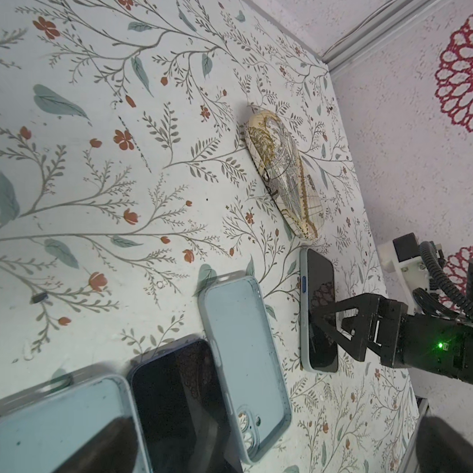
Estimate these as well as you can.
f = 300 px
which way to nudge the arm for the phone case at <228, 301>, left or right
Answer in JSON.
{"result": "left"}
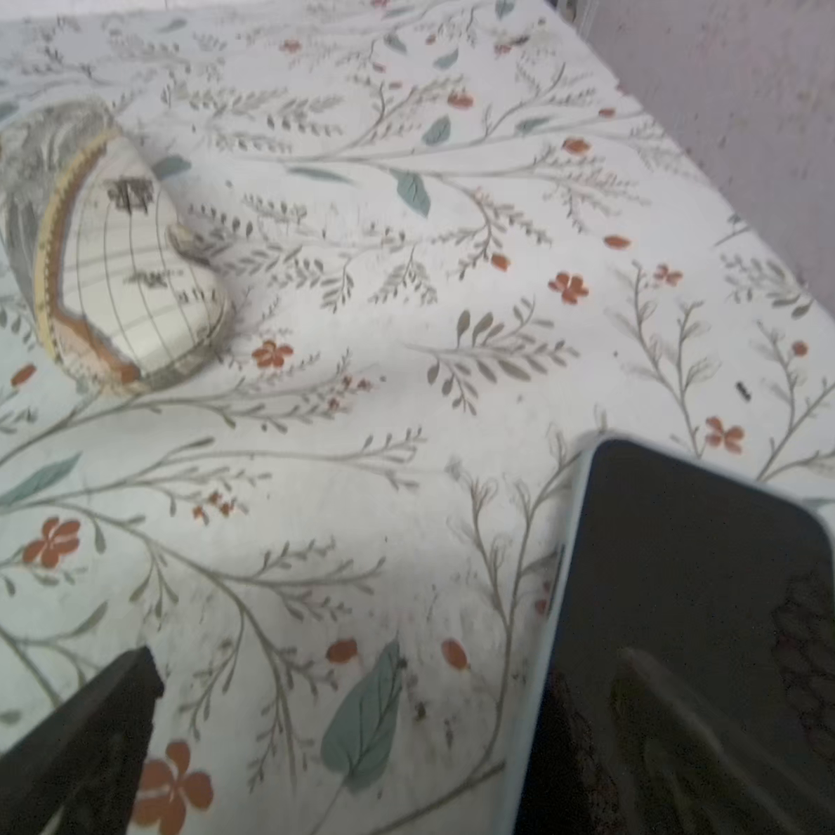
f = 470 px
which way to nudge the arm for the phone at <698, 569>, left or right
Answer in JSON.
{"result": "right"}
